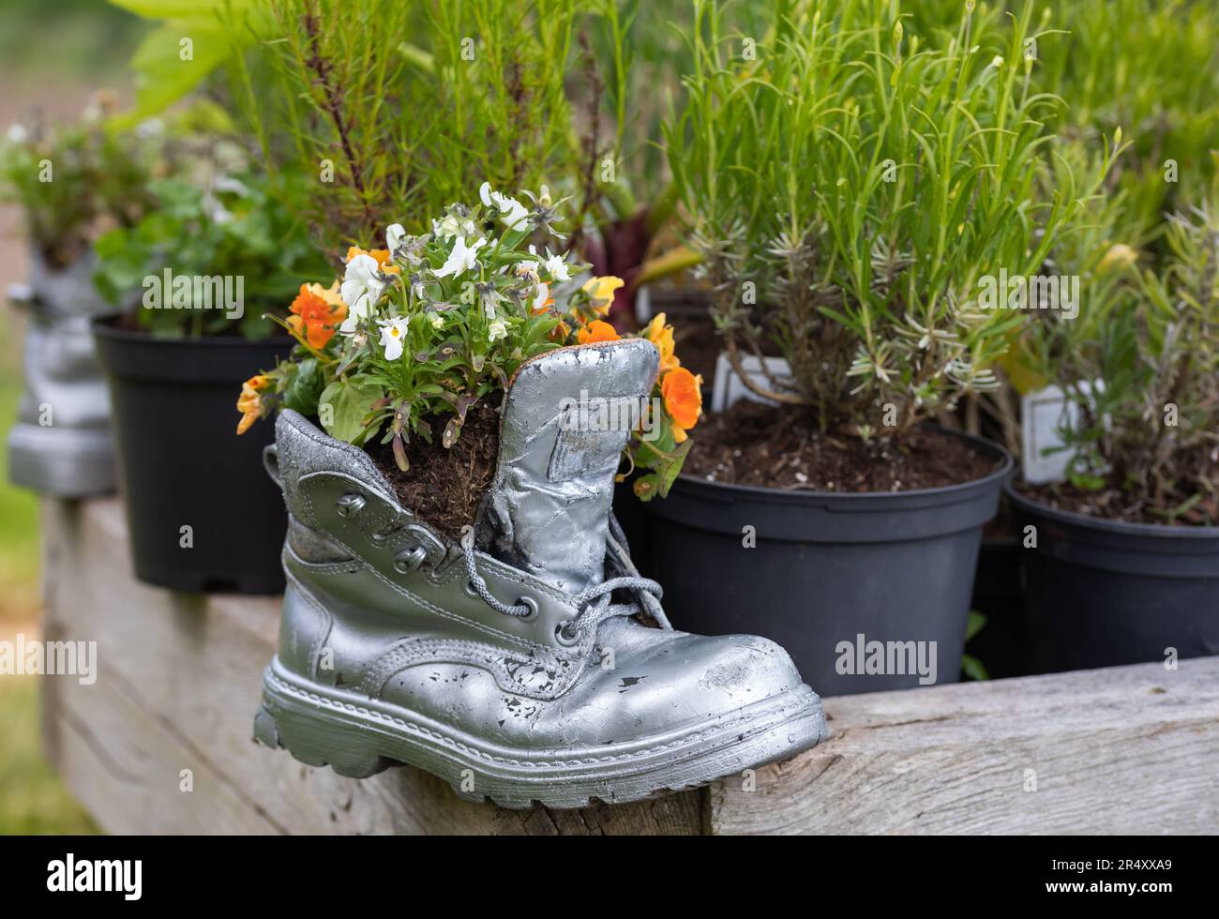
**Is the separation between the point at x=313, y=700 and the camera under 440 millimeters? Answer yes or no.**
No.

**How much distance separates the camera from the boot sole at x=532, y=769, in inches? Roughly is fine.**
37

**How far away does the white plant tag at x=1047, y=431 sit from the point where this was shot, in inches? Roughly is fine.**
51

